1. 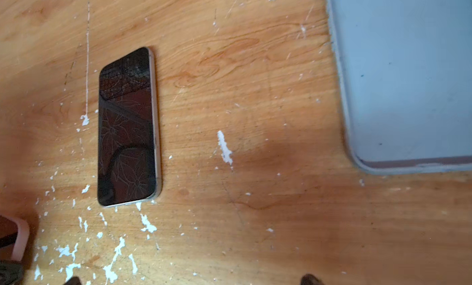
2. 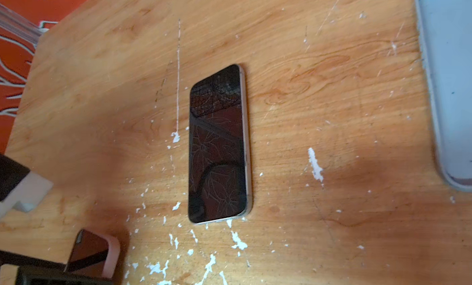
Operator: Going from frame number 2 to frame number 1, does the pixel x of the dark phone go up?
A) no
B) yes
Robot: A
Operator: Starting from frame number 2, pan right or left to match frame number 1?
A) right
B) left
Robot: A
